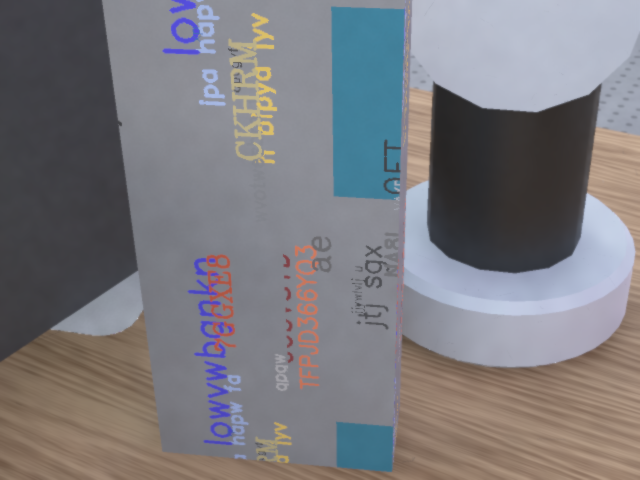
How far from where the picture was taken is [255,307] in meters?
0.371

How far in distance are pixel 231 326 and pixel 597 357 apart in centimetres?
17.3

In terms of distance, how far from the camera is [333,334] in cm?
37.3

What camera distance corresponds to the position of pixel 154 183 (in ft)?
1.145

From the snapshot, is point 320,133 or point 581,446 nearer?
point 320,133

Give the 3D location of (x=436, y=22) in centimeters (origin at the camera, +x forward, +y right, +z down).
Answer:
(38.6, 4.2, -7.8)

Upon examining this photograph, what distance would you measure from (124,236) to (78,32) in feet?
0.345

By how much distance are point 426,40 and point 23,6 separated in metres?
0.156

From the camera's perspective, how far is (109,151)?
0.478 metres

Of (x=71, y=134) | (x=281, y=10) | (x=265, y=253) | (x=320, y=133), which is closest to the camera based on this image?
(x=281, y=10)

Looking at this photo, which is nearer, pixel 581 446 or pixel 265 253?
pixel 265 253

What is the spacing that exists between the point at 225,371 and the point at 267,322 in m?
0.029

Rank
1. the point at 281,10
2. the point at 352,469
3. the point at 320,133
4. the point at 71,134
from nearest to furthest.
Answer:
the point at 281,10 < the point at 320,133 < the point at 352,469 < the point at 71,134

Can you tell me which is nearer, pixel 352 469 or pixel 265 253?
pixel 265 253

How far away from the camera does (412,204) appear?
0.501 metres

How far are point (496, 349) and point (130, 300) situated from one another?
0.171 m

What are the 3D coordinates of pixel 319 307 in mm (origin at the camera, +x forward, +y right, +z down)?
(367, 0, 23)

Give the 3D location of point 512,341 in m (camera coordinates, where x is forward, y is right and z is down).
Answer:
(0.443, 0.079, 0.042)

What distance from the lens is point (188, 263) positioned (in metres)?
0.365

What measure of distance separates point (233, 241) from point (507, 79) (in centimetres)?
11.9

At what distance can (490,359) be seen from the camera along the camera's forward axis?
44.9 cm

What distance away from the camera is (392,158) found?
33.2 centimetres

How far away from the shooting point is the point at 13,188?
0.439m
